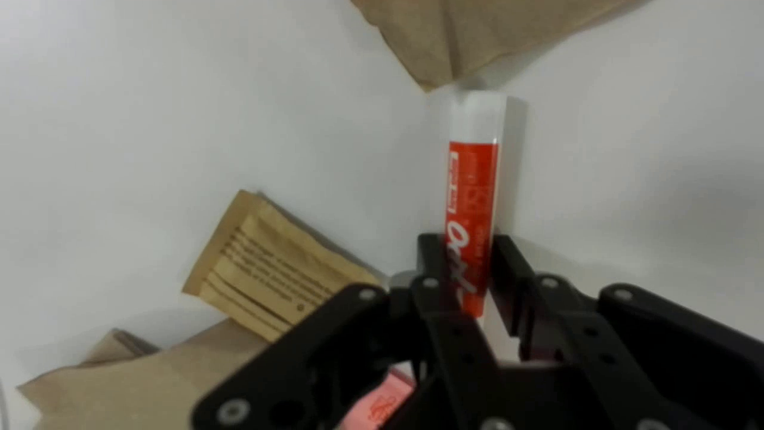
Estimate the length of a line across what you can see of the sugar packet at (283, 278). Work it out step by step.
Real size ≈ 4.7 cm
Edge pixels: (252, 331), (312, 232)
Apparent size = √((312 - 252)² + (331 - 232)²) = 116 px
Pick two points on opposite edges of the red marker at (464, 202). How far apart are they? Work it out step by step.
Real size ≈ 1.7 cm
Edge pixels: (446, 201), (494, 206)
Apparent size = √((494 - 446)² + (206 - 201)²) = 48 px
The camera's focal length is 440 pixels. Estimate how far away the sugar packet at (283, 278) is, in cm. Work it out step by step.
Depth = focal length × real size / apparent size = 440 × 4.7 / 116 = 17.8 cm
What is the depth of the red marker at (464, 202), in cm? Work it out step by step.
Depth = focal length × real size / apparent size = 440 × 1.7 / 48 = 15.6 cm
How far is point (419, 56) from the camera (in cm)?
13.2
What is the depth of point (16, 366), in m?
0.175
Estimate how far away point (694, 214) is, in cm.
17.4
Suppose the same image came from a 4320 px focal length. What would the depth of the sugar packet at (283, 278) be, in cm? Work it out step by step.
Depth = focal length × real size / apparent size = 4320 × 4.7 / 116 = 175.0 cm
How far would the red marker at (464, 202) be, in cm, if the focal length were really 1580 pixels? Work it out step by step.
Depth = focal length × real size / apparent size = 1580 × 1.7 / 48 = 56.0 cm
